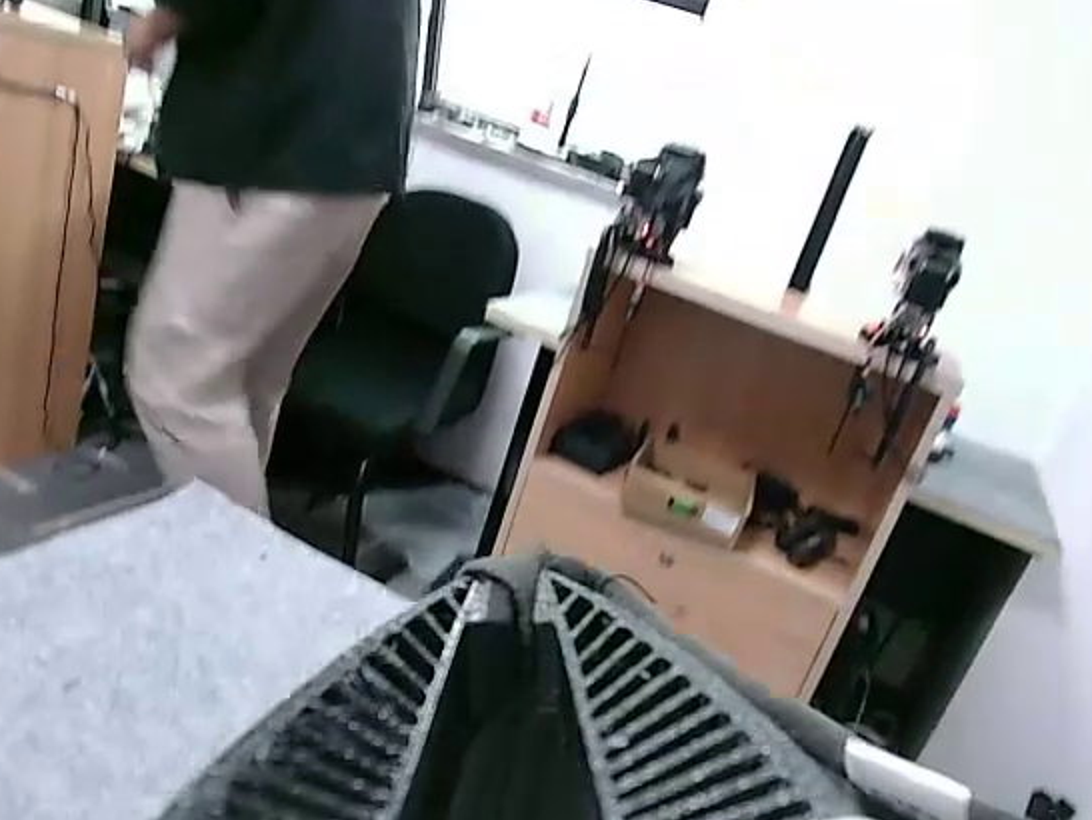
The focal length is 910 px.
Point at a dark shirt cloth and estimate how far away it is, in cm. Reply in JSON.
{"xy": [291, 87], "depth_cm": 121.2}
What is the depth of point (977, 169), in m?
1.692
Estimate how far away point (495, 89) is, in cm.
210.5
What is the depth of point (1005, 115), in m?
1.656
